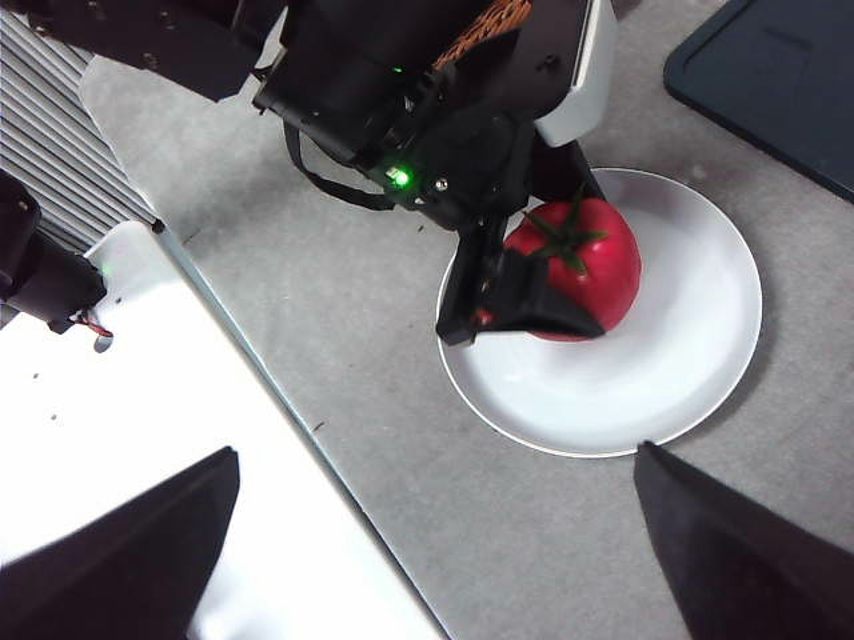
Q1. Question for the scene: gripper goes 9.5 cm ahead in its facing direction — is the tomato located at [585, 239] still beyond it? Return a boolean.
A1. True

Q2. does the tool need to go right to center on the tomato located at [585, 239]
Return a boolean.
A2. True

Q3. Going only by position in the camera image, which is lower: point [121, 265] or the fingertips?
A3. In the camera image, the fingertips appear lower than point [121, 265].

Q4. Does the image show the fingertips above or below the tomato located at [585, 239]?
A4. The fingertips appear below the tomato located at [585, 239] in the image.

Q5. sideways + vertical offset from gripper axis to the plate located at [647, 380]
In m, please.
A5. To center the plate located at [647, 380] on the tool axis, the gripper moves 0.119 m to the right and 0.085 m down.

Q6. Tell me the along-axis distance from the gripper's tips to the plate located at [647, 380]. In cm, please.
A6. The plate located at [647, 380] is 20.2 cm ahead.

